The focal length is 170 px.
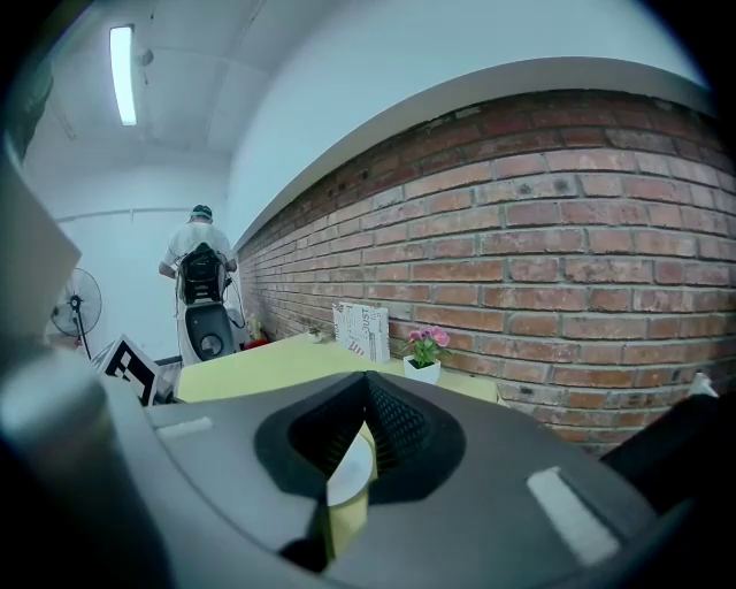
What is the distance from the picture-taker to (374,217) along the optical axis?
540 mm

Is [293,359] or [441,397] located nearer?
[441,397]

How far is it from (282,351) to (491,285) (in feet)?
2.405

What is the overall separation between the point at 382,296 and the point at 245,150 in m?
1.983

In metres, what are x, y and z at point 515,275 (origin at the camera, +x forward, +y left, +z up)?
(0.313, -0.317, 0.033)

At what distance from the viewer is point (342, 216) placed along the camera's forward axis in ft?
2.087

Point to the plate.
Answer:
(347,472)

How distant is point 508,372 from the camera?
1.088 feet

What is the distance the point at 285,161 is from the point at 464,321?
0.922 meters

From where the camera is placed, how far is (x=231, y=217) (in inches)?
64.28

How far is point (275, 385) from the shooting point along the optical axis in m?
0.411

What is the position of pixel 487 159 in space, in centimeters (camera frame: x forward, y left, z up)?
(30.5, -27.6, 30.9)

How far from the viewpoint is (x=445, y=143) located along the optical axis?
0.355 m

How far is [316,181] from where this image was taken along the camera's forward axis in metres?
0.648

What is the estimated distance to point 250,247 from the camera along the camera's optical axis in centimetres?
158.1

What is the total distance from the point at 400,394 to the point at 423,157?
0.548 m

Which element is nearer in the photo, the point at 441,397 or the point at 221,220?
the point at 441,397

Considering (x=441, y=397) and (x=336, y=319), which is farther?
(x=336, y=319)
